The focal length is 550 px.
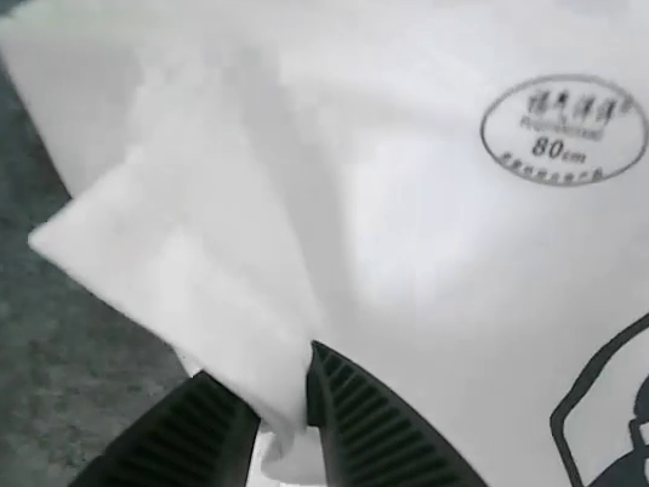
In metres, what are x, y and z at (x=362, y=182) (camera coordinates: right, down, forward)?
(0.009, -0.014, 0.125)

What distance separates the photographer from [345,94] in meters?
0.118

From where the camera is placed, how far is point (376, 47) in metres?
0.116

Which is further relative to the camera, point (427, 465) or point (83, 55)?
point (83, 55)

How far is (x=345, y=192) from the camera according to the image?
125mm

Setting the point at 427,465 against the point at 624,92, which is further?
the point at 624,92

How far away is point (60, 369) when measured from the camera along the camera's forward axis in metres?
0.149

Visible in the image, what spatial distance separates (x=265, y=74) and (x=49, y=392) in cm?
10.6

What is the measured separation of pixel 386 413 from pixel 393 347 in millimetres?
36

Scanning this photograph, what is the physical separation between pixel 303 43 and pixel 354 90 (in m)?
0.014

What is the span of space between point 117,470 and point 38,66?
0.088 metres

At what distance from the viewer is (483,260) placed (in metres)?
0.131

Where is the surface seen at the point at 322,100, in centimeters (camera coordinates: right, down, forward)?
(-0.1, -3.1, 11.9)

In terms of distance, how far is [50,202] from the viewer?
132 mm

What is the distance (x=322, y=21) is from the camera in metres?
0.114

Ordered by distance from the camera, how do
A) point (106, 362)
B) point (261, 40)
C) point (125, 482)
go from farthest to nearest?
point (106, 362)
point (261, 40)
point (125, 482)

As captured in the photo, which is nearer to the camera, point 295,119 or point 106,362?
point 295,119

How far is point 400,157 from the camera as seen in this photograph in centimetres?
12.4

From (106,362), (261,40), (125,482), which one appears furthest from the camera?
(106,362)

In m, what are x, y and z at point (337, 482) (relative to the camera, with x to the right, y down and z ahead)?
(0.002, 0.039, 0.089)

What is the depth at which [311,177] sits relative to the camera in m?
0.125

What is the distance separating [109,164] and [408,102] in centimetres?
6.7

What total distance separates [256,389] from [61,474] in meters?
0.089
